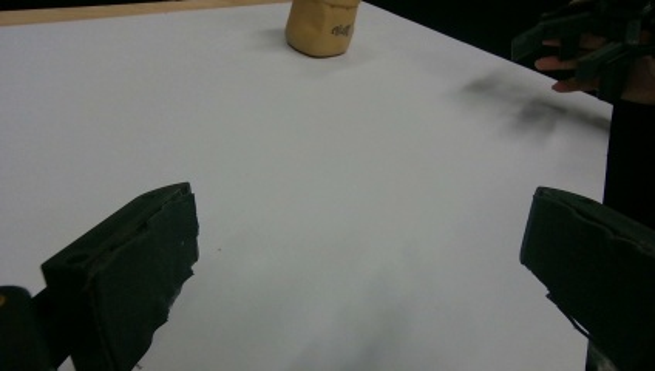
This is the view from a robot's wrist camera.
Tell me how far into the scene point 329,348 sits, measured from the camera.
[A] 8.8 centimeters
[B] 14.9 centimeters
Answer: B
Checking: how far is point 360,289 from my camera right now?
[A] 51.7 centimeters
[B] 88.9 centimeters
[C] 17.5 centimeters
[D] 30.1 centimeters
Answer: C
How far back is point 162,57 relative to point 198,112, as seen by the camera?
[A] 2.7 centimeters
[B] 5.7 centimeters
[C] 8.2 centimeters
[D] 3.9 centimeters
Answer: B
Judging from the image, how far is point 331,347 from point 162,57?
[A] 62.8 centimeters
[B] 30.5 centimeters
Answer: B
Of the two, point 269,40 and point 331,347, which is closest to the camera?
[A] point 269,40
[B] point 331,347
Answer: B
